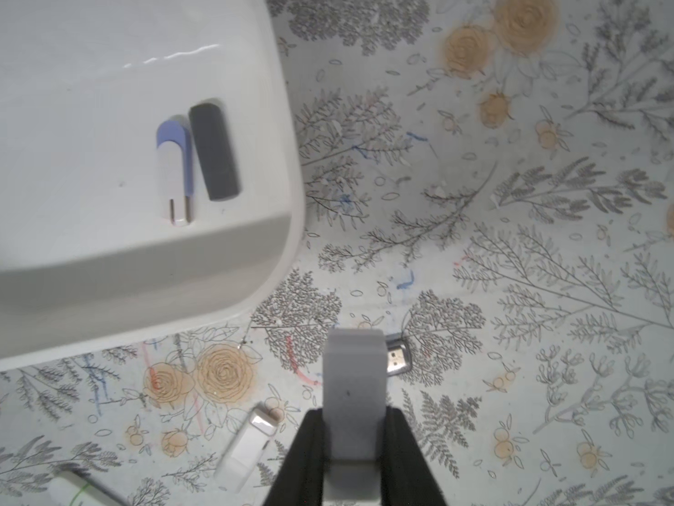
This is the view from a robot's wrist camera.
**Question:** How much distance separates the camera from the surface at (425, 2) (centimeters)? Just the number.
**Answer:** 18.8

**Question:** How far is the pale grey usb flash drive located at (352, 364) from me, looking through this camera (centimeters)? Just the number.
**Answer:** 8.3

**Question:** depth check: the surface at (381, 454) vs the white-and-lavender drive located at (176, 171), which is farther
**Answer:** white-and-lavender drive located at (176, 171)

**Question:** what depth is the dark grey drive located at (213, 151) at
[centimeters] Just the number.
**Answer:** 19.1

**Question:** Quick one: depth of the surface at (388, 55) (centimeters)? Just the number.
**Answer:** 19.1

**Question:** What is the distance between the camera and the surface at (500, 252) (centimeters)? Just the number.
**Answer:** 19.5

**Question:** Checking: how far is the surface at (38, 389) from my camera right now (centimeters)? Just the number.
**Answer:** 22.0

